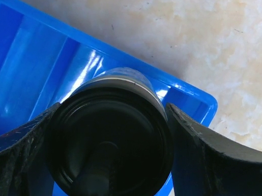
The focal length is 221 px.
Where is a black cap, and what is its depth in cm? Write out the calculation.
Position in the image: (109, 149)
Opposite edges: (48, 139), (171, 140)
Apparent size = sqrt((171 - 48)^2 + (140 - 139)^2) = 123 px
True size: about 5.8 cm
Depth = focal length * true size / apparent size = 221 * 5.8 / 123 = 10.4 cm
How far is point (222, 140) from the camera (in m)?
0.087
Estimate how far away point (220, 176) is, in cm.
6.6
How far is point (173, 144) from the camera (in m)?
0.103
